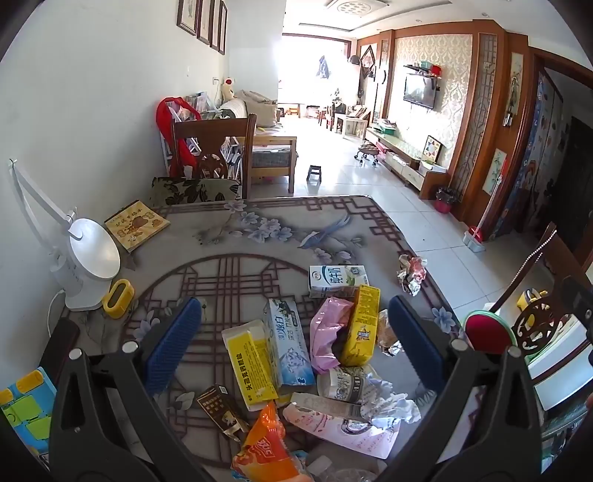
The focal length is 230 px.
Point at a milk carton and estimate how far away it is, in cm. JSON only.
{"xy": [335, 280], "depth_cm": 40.8}
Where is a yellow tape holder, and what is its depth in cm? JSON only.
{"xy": [118, 298], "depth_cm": 33.6}
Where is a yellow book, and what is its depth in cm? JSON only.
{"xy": [135, 224], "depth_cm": 55.2}
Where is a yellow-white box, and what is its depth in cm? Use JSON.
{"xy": [250, 365], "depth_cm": 26.4}
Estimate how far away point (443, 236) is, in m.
1.871
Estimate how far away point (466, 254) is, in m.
1.669
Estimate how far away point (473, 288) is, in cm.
135.8
